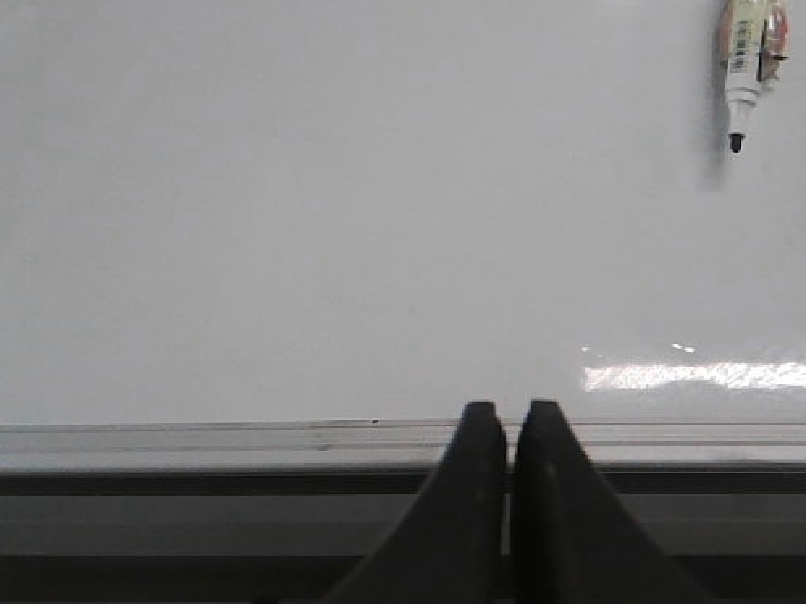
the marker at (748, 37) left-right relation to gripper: Right
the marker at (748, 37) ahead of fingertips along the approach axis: 0.25 m
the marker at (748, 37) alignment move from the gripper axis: Right: 0.10 m and up: 0.03 m
